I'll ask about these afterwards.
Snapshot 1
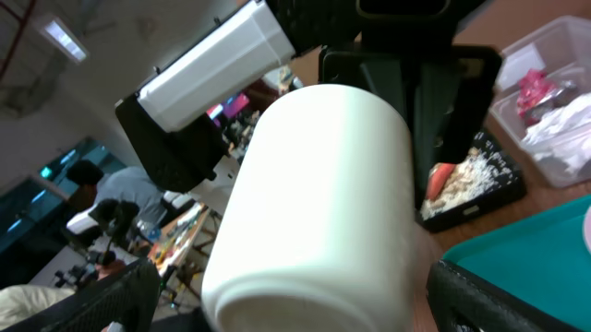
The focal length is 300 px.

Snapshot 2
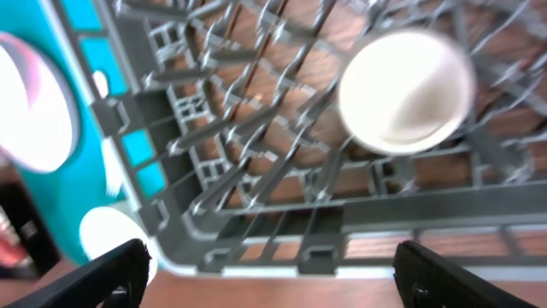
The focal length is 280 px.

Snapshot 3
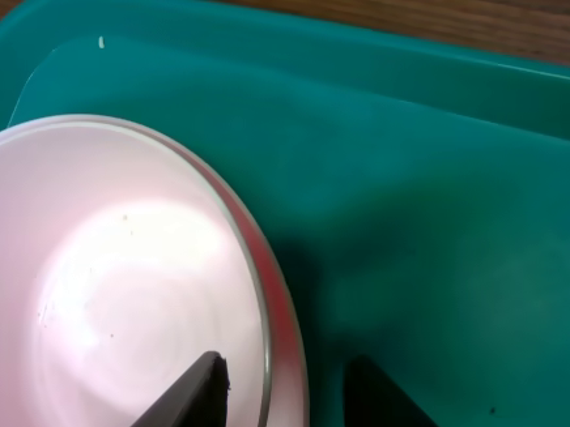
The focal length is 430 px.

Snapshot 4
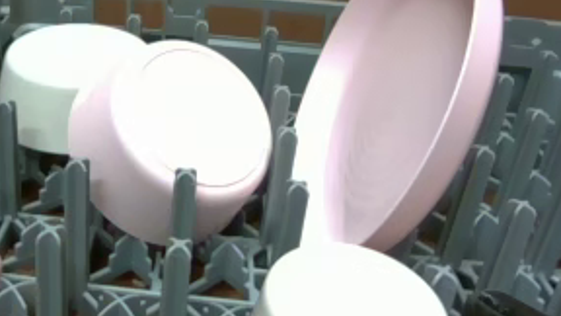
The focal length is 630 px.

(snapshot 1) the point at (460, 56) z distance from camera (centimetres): 16
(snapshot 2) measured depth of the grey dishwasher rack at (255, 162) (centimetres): 29
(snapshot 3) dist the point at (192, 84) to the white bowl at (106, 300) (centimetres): 9
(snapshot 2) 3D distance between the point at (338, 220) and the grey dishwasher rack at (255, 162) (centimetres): 10
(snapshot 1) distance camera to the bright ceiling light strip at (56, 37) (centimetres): 309
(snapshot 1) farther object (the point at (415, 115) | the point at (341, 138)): point at (415, 115)
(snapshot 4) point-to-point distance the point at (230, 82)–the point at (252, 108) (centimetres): 2
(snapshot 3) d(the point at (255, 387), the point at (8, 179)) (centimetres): 10
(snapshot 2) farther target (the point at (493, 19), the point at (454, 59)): point at (493, 19)
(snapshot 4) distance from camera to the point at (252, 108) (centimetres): 36
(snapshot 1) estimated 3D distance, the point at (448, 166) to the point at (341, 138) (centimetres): 54
